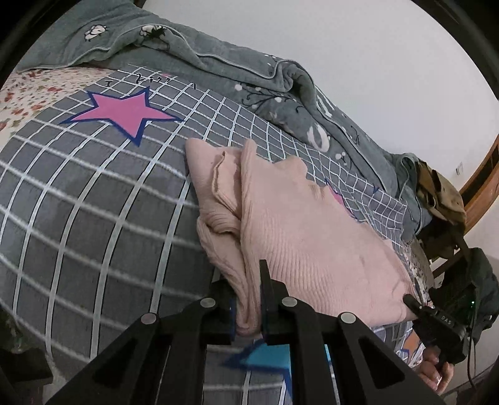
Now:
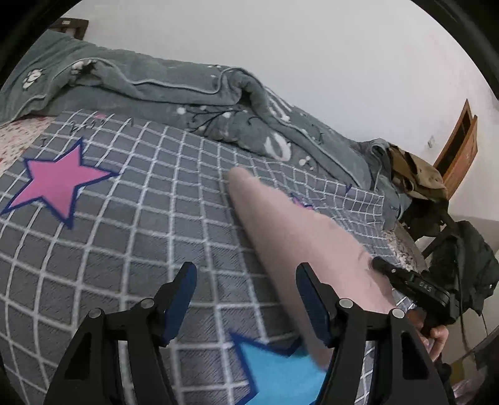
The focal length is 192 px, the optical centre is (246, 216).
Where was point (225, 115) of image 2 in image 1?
[276, 99]
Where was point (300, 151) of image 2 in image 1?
[337, 146]
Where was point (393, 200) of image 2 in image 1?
[414, 212]
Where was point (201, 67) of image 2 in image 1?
[259, 54]
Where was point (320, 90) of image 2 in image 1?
[361, 97]
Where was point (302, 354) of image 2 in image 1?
hidden
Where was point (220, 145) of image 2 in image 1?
[269, 124]
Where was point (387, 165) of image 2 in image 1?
[413, 178]
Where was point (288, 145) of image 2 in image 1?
[328, 138]
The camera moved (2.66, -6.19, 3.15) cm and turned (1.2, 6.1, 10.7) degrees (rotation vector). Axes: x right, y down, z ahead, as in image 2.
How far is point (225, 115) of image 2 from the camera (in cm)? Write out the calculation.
Same point in image 1: (276, 99)
Lens distortion: too large to triangulate
Depth by eye ~ 41.4 cm
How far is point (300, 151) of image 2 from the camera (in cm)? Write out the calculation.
Same point in image 1: (337, 146)
Lens distortion: too large to triangulate
Depth by eye ~ 51.7 cm
